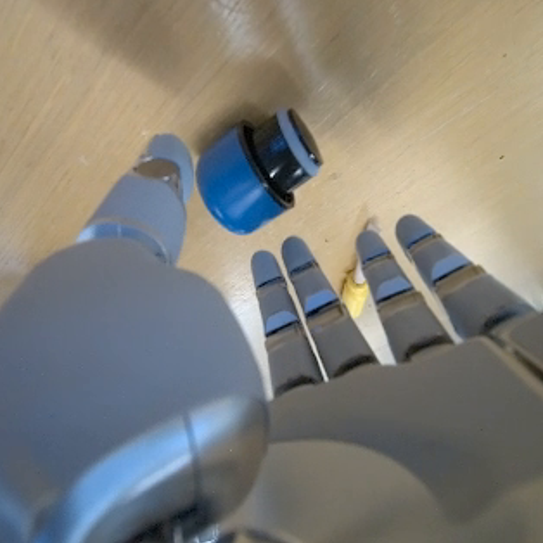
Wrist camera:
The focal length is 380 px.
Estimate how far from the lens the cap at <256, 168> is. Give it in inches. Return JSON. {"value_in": 6.6}
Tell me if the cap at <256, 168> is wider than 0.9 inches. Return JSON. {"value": true}
